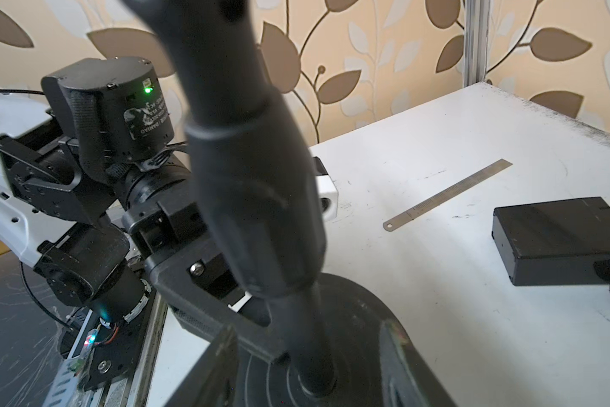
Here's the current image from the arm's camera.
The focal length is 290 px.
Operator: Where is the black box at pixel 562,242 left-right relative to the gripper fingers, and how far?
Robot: Right by 25.1 cm
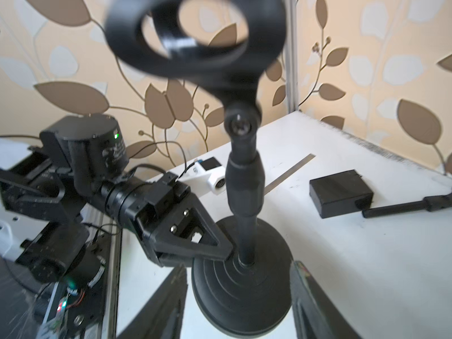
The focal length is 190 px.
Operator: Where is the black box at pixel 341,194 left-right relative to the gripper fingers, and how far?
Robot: Right by 21.1 cm
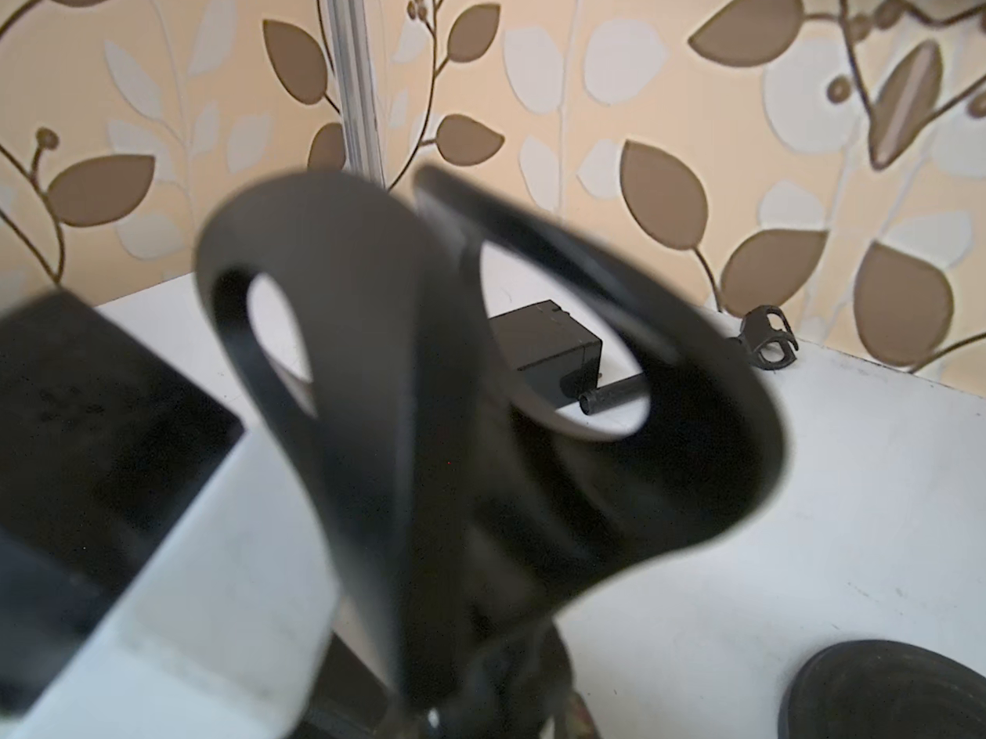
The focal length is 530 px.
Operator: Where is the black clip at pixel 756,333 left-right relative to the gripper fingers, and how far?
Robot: Right by 22.6 cm
